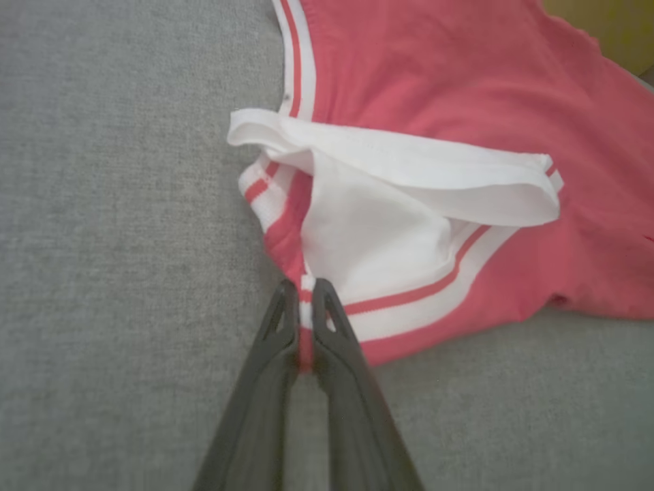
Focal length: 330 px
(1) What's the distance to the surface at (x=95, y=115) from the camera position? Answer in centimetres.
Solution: 11.8cm.
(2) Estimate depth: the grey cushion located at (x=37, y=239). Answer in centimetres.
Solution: 9.5cm.
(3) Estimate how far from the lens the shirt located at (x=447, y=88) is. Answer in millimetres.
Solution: 199mm.
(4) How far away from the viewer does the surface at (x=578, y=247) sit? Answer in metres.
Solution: 0.179m.
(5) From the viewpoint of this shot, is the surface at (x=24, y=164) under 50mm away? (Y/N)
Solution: N.
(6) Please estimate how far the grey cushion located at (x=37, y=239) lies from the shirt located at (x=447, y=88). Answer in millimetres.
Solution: 209mm.
